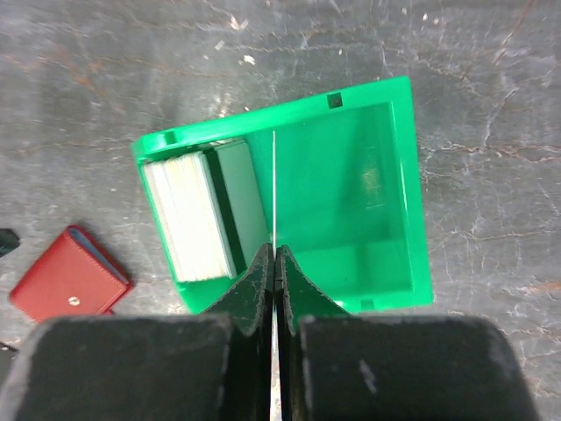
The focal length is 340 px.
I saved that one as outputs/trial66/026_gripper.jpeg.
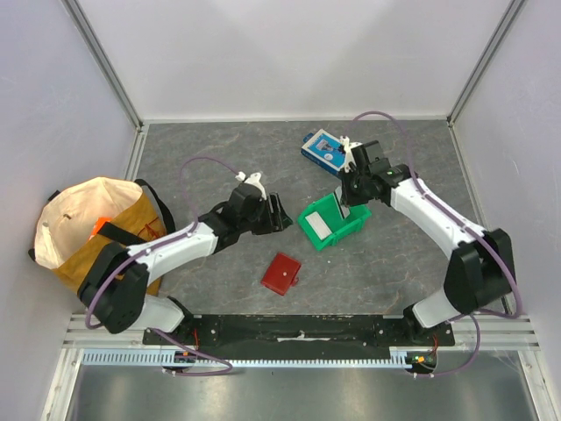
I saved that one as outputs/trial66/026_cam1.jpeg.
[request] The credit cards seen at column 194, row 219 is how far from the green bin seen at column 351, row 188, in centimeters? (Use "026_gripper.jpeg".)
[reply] 11.4 cm
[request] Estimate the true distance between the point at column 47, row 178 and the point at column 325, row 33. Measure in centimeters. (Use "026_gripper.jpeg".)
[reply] 26.0 cm
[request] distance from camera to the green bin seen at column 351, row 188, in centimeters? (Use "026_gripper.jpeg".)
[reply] 25.4 cm
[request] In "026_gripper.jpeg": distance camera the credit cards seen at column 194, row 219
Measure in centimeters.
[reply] 22.4 cm
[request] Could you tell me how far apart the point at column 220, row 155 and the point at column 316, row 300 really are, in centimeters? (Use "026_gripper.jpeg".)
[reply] 15.8 cm
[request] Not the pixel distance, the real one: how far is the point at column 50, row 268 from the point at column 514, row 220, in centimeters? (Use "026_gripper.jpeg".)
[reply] 38.0 cm
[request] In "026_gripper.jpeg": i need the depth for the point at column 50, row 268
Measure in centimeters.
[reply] 30.5 cm
